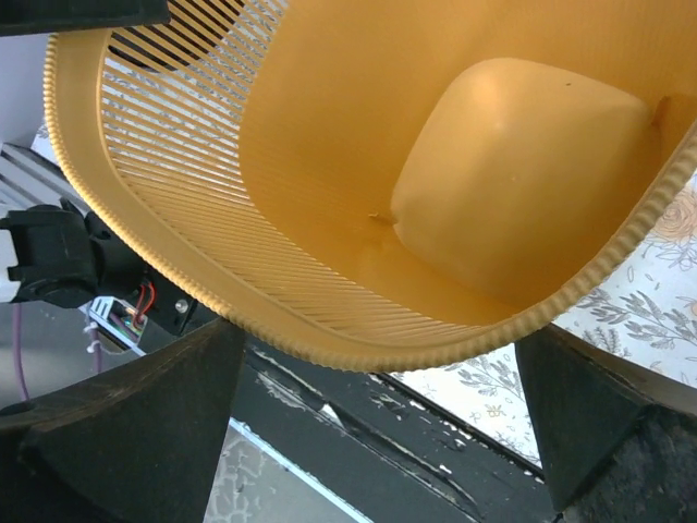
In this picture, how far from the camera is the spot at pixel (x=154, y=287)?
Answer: Somewhere near 551 millimeters.
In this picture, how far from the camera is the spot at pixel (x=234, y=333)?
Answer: Somewhere near 141 millimeters.
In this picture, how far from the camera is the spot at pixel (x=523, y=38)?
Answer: Somewhere near 363 millimeters.
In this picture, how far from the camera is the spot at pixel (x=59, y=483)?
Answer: Somewhere near 67 millimeters.
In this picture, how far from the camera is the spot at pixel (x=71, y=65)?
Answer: Somewhere near 199 millimeters.
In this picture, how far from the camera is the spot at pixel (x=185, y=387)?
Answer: Somewhere near 107 millimeters.
